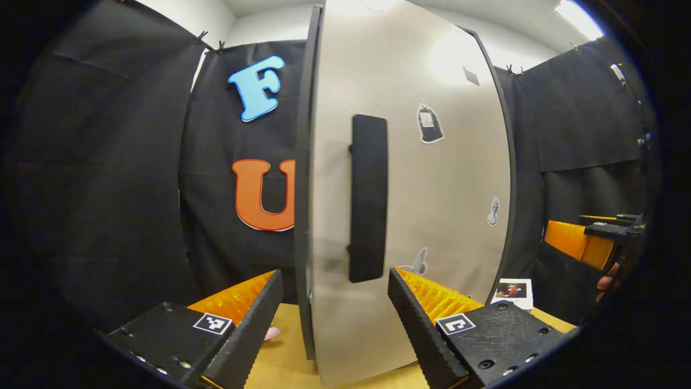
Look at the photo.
Input: Tell me the distance from the viewpoint to the spot at pixel 254,218. A rough figure will do.
Output: Somewhere near 708 mm.
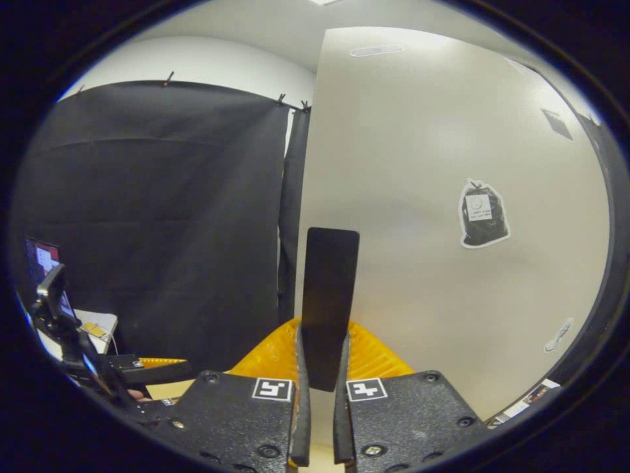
Input: Tell me the distance from the viewpoint to the spot at pixel 197,303. A rough figure will do.
Output: Somewhere near 523 mm.
